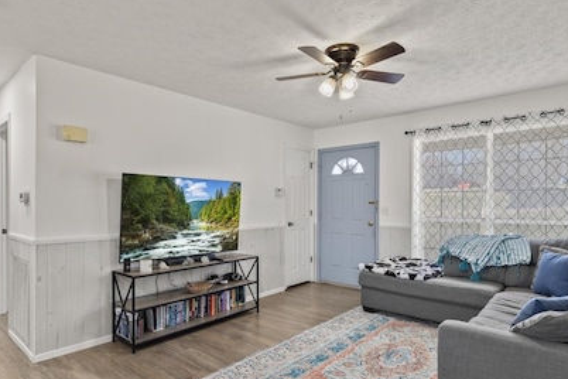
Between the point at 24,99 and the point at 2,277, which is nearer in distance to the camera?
the point at 24,99

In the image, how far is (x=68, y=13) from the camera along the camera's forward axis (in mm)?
2360

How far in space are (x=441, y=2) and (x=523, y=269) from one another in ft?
8.81

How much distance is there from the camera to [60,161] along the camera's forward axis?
120 inches

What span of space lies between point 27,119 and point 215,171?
1.89 metres

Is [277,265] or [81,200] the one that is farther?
[277,265]

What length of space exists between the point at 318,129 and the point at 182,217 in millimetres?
3030

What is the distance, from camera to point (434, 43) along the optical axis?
2906mm

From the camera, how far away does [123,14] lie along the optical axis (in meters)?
2.40

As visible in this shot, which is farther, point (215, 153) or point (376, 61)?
point (215, 153)

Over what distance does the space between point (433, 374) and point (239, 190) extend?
268cm

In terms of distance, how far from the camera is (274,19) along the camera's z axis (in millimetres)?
2476

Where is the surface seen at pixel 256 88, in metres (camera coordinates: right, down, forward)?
(-0.29, -1.01, 3.88)

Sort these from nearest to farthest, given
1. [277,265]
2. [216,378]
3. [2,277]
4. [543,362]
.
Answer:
[543,362]
[216,378]
[2,277]
[277,265]

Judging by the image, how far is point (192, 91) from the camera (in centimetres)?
392

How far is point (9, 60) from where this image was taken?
3057 millimetres

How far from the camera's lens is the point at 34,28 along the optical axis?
2.55m

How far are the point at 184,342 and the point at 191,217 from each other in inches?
47.3

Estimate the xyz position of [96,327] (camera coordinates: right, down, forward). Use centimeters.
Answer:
(-168, 124, 319)

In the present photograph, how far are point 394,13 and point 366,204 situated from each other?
3.29m

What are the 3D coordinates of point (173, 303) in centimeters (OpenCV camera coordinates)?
(-105, 108, 341)

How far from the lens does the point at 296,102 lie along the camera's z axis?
4.43 meters

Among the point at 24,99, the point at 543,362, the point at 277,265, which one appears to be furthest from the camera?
the point at 277,265
